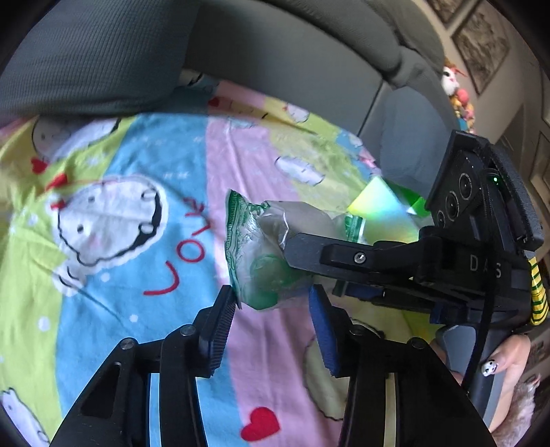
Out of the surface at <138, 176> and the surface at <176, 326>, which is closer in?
The surface at <176, 326>.
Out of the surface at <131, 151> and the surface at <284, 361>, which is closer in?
The surface at <284, 361>.
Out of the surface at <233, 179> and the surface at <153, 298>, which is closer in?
The surface at <153, 298>.
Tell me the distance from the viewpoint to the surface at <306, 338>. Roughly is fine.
Around 15 centimetres.
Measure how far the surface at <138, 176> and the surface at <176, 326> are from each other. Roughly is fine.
Around 15 centimetres, point to point.
